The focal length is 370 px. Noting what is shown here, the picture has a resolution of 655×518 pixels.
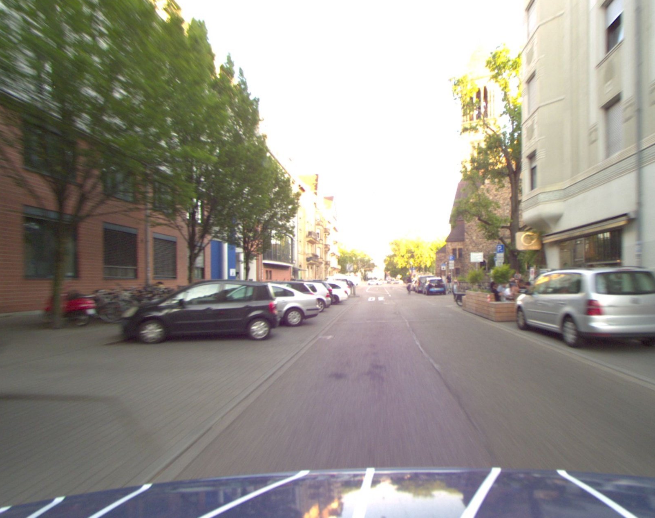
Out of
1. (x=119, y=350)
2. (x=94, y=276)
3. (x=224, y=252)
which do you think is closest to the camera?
(x=119, y=350)

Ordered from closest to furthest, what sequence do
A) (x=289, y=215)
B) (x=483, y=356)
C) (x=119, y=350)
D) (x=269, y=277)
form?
(x=483, y=356) → (x=119, y=350) → (x=289, y=215) → (x=269, y=277)

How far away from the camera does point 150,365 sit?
7604mm

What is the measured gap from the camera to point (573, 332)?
6878 mm

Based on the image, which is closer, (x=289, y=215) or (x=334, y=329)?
(x=334, y=329)

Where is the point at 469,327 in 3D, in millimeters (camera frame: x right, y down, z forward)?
(4725, 2258, 11609)

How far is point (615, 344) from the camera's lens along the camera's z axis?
6.09m

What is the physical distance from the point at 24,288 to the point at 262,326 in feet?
31.2

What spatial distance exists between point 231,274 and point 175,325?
23.8 meters

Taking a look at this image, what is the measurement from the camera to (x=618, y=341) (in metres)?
6.09

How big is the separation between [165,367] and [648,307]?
9.16 metres

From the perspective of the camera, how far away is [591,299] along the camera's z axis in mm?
6406

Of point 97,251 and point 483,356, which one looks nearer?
point 483,356

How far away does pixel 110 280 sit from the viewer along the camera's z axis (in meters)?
18.1

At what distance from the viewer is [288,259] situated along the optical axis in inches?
1817

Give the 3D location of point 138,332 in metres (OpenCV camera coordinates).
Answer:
(-4.36, 1.76, 9.29)

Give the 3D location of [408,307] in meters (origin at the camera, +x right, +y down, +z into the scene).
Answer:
(4.63, 2.74, 20.07)

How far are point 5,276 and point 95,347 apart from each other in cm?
662

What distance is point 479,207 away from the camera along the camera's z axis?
32.3 meters

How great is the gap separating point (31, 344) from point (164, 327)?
9.49 feet

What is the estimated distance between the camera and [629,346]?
6.05 m

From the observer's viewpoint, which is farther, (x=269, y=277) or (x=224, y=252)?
(x=269, y=277)

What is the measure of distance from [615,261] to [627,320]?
14890 millimetres
